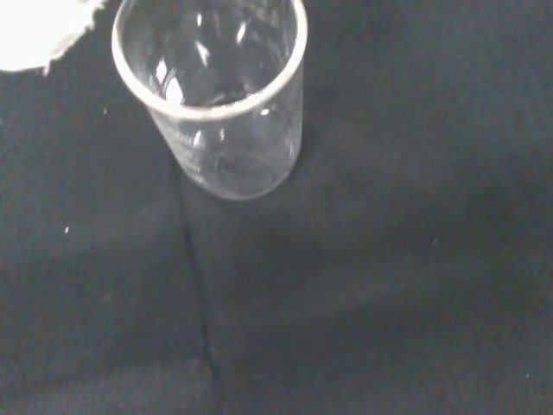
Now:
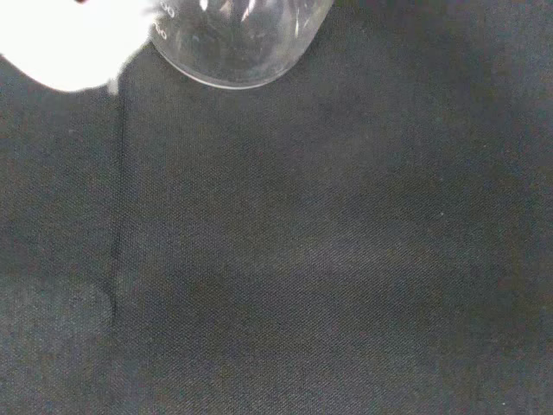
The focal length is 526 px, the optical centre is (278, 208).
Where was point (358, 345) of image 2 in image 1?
[394, 355]
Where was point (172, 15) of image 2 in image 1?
[201, 169]
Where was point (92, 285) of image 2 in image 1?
[197, 357]
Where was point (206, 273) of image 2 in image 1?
[270, 330]
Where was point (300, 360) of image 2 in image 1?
[353, 376]
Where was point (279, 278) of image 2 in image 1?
[323, 320]
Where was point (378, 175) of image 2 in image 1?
[377, 226]
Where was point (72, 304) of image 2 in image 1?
[187, 373]
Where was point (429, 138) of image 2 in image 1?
[409, 187]
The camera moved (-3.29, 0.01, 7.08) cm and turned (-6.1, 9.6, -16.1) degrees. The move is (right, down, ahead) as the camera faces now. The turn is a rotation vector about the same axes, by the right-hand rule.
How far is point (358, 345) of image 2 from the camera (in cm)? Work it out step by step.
Match in image 1: (394, 355)
Lens distortion: small
Without the rotation = (394, 355) rotated by (6.1, -9.6, 16.1) degrees = (268, 308)
Shift in x = 268 − 358 = -90 px
Pixels from centre = 268 − 278 = -10 px
Depth = (focal length × move right − pixels from centre × move ahead) ÷ shift = (526 × (-3.29) − (-10) × 7.08) ÷ (-90) = (-1730.54 − (-70.8)) ÷ (-90) = -1659.74 ÷ (-90) = 18.4 cm
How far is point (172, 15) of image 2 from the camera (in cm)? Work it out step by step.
Match in image 1: (201, 169)
Lens distortion: small
Without the rotation = (201, 169) rotated by (6.1, -9.6, 16.1) degrees = (130, 76)
Shift in y = 76 − 15 = 61 px
Pixels from centre = 76 − 208 = -132 px
Depth = (focal length × move down − pixels from centre × move ahead) ÷ shift = (526 × 0.01 − (-132) × 7.08) ÷ 61 = (5.26 − (-934.56)) ÷ 61 = 939.82 ÷ 61 = 15.4 cm
